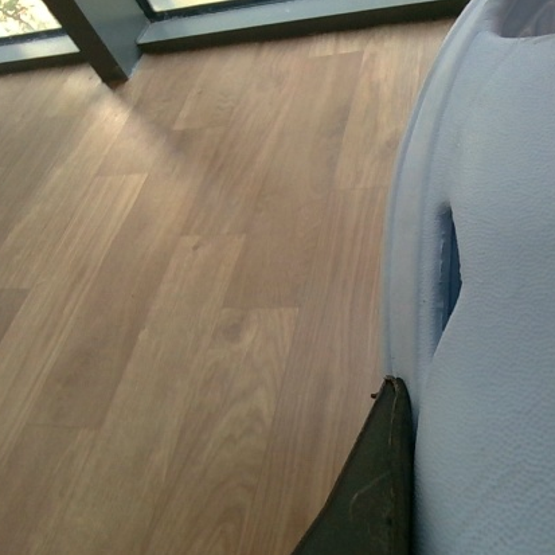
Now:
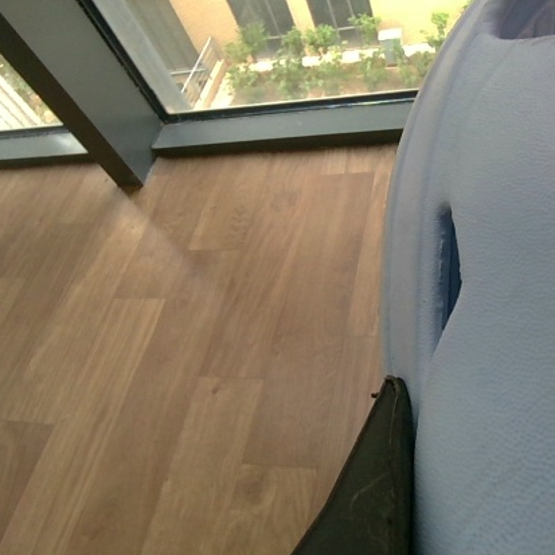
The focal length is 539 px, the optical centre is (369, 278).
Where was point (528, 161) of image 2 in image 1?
moved
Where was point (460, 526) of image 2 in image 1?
on the gripper
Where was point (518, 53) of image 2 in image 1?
on the gripper
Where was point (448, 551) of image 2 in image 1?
on the gripper
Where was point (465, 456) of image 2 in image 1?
on the gripper
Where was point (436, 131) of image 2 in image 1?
on the gripper
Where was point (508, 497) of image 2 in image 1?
on the gripper
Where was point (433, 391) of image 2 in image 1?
on the gripper
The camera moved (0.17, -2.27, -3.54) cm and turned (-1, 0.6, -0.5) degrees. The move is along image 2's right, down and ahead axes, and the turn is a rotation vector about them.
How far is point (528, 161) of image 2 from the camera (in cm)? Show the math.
Same point in image 1: it moved, so can't triangulate
Depth by eye ≈ 7.9 cm
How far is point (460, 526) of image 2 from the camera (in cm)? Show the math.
Same point in image 1: it moves with the camera, so can't triangulate
Depth by eye ≈ 6.5 cm
